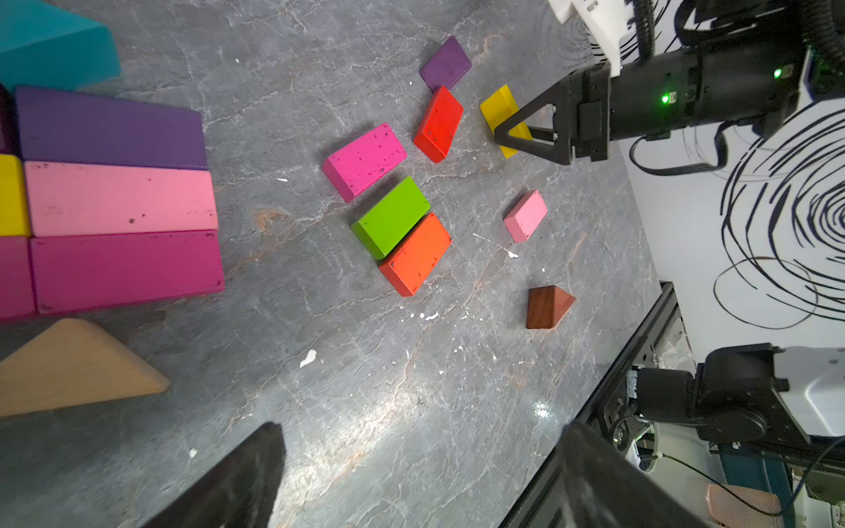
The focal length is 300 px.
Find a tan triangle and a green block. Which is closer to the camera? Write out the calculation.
Tan triangle: pixel (75, 365), depth ≈ 10.5 cm
Green block: pixel (391, 218), depth ≈ 21.1 cm
Comparison: 10.5 < 21.1
Closer to the camera: tan triangle
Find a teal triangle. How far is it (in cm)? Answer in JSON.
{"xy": [80, 56], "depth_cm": 12.6}
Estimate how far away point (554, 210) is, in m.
0.377
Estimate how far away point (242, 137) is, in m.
0.176
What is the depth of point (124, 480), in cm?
12.7
